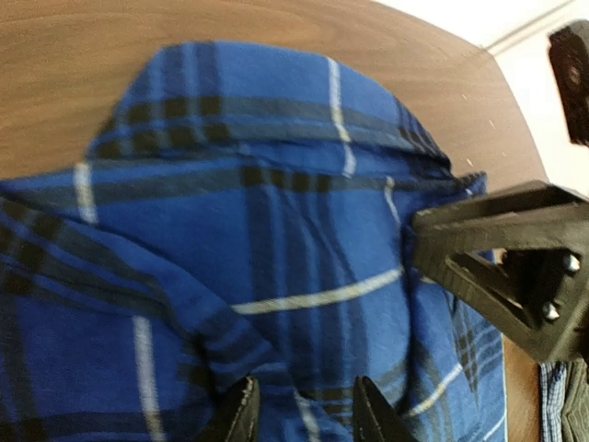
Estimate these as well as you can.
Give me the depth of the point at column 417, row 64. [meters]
It's 0.216 meters away.
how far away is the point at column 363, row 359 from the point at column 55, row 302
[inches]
The distance is about 4.0 inches.
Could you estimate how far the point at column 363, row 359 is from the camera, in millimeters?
About 102 millimeters.
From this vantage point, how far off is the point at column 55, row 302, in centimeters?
I'd say 6.7 centimeters.
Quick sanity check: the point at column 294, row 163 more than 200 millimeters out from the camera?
No
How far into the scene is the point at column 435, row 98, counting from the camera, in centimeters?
About 21.7 centimeters.
